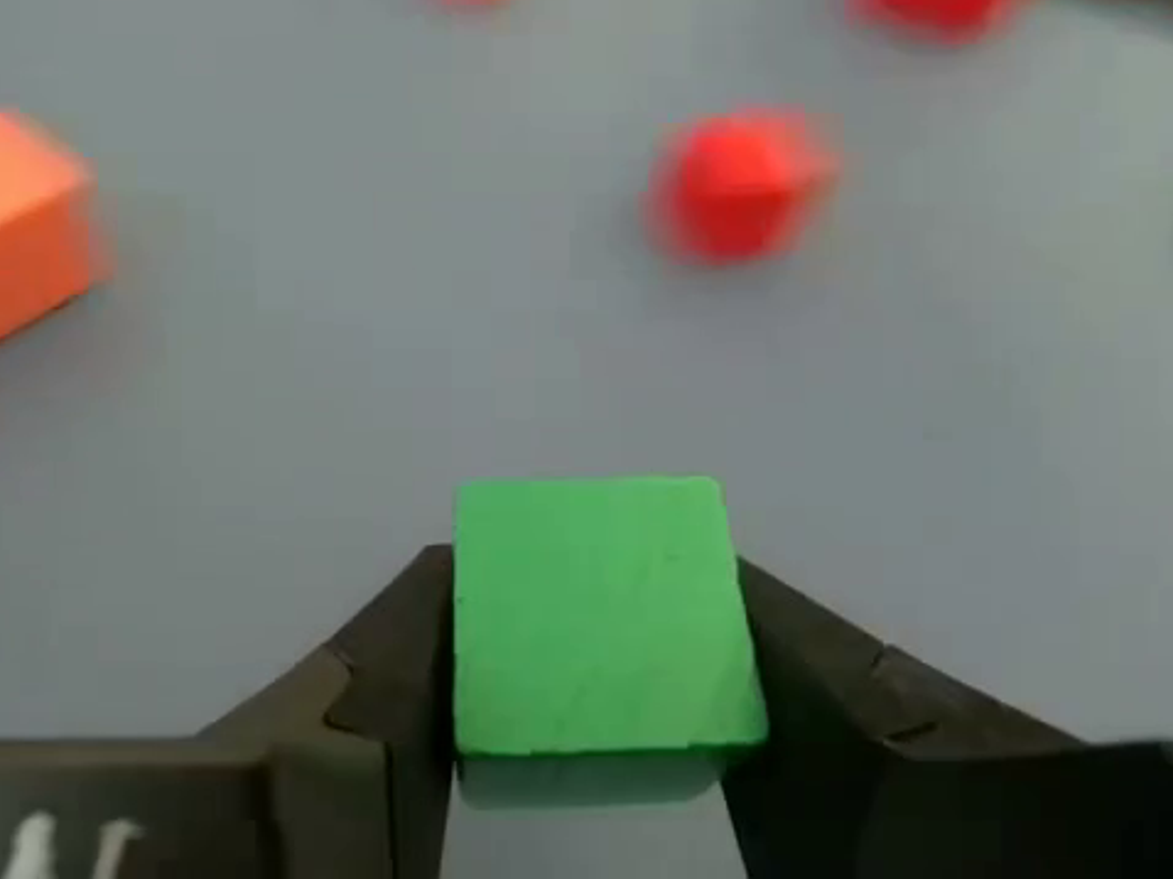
* **the green block physical width:** 3.1 cm
* **measured depth of the green block:** 8.3 cm
